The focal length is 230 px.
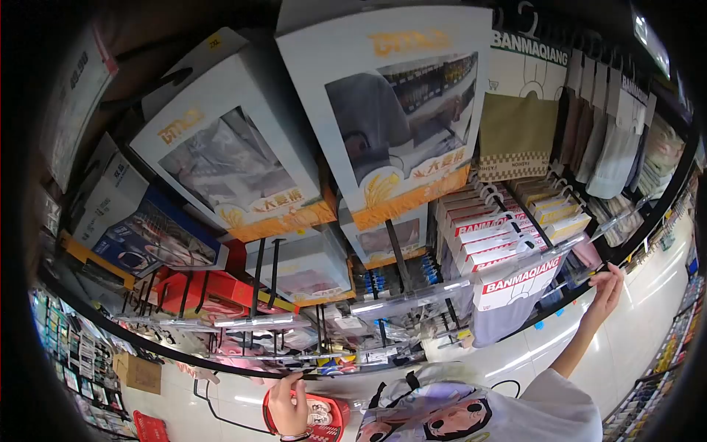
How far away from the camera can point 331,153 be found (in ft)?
0.46

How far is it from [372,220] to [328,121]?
0.12 meters

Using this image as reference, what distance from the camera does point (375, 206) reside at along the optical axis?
0.20 meters

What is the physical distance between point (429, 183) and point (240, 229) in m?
0.21

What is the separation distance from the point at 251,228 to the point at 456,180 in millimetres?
230

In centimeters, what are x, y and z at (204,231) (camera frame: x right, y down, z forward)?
(-20.2, 0.9, 22.7)

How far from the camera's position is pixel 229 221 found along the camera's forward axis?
211mm

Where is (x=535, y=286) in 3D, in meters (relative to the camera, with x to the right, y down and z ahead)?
(0.233, 0.087, 0.246)

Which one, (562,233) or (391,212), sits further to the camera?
(562,233)

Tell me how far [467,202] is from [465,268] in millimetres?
102

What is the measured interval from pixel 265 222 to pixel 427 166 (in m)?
0.17

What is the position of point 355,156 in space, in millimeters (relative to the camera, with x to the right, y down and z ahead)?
(-20, -100, 325)

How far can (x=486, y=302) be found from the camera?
25.5cm

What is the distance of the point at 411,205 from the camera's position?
8.86 inches

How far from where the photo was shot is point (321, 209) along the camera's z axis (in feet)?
0.74

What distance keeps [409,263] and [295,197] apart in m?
0.47

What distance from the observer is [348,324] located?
613 millimetres

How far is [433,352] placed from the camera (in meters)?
0.98

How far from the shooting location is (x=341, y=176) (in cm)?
16.0
